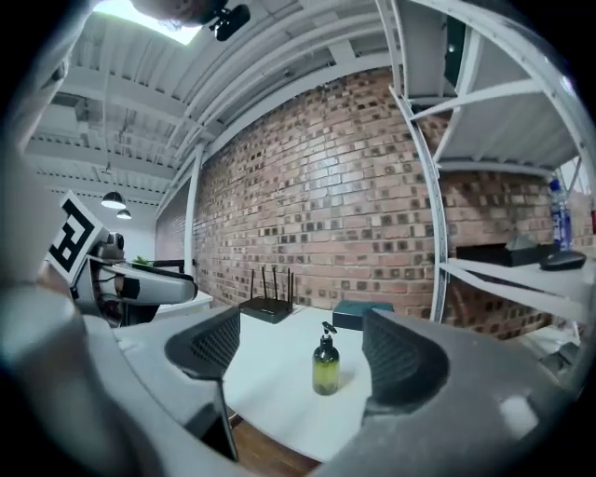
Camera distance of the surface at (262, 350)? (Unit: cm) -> Around 38.7 cm
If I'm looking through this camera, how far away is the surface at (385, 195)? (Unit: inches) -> Around 22.9 in
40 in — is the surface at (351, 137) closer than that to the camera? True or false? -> True
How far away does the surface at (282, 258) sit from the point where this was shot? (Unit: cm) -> Around 86.5 cm
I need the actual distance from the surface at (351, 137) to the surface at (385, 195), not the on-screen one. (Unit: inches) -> Around 15.4 in
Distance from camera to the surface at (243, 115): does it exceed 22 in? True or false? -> True
